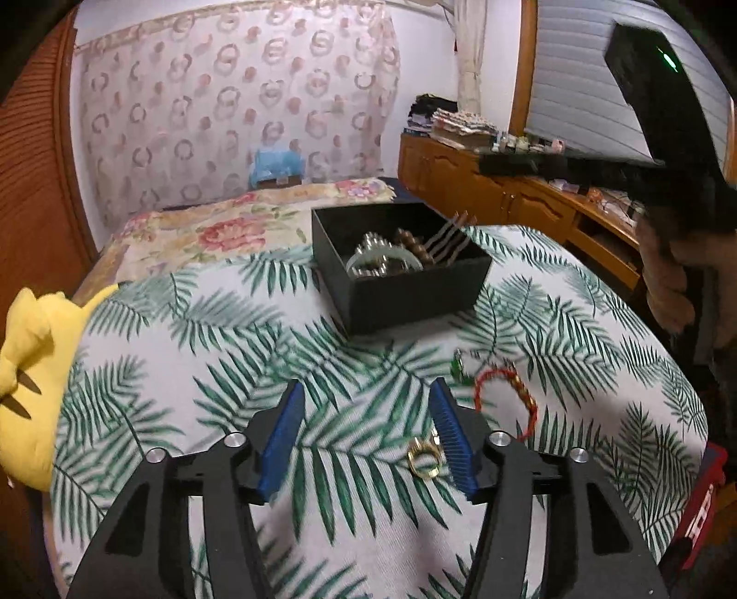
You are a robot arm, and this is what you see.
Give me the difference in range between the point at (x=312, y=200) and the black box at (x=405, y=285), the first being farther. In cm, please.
98.1
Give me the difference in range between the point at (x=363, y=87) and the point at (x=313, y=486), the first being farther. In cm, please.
141.8
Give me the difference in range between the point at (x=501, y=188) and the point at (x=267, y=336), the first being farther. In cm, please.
107.8
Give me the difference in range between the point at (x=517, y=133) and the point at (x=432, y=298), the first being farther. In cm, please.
121.7
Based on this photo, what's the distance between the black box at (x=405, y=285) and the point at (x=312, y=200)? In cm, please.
112.9
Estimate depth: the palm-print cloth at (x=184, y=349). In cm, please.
19.5
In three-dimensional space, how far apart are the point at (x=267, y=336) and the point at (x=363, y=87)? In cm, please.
211.2
